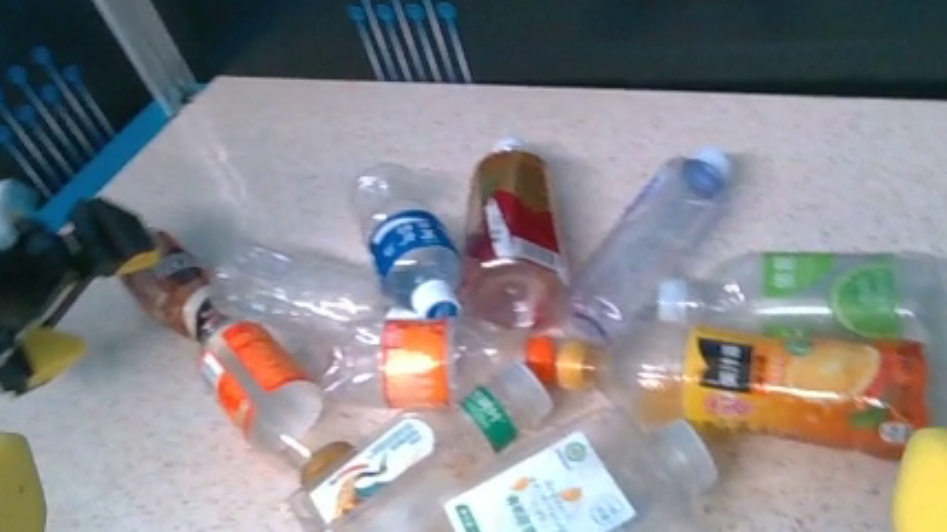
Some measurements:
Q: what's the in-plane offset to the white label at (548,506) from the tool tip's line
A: 1.9 inches right, 11.6 inches down
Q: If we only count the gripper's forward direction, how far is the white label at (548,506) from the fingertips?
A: 10.1 inches
